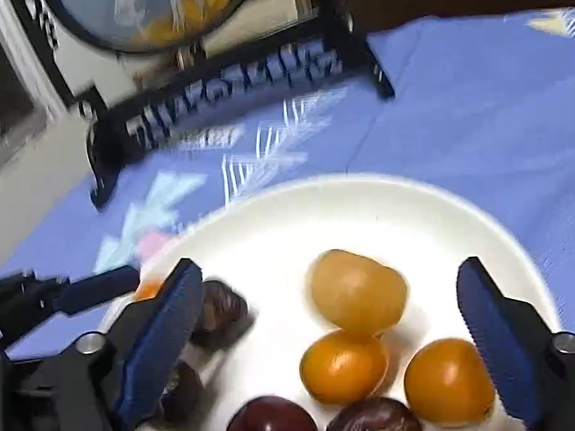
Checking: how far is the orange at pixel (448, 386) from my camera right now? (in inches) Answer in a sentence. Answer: Looking through the camera, the orange at pixel (448, 386) is about 4.9 inches away.
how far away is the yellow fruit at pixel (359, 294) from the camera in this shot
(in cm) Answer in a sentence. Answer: The yellow fruit at pixel (359, 294) appears at a camera distance of 15.1 centimetres.
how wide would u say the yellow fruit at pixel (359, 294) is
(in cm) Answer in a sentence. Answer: The width across the yellow fruit at pixel (359, 294) works out to 4.2 centimetres.
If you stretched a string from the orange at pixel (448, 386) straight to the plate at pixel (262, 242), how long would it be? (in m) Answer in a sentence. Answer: A straight line from the orange at pixel (448, 386) to the plate at pixel (262, 242) would be 0.163 metres long.
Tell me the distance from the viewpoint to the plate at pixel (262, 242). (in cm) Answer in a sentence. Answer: The plate at pixel (262, 242) is at a depth of 25.8 centimetres.
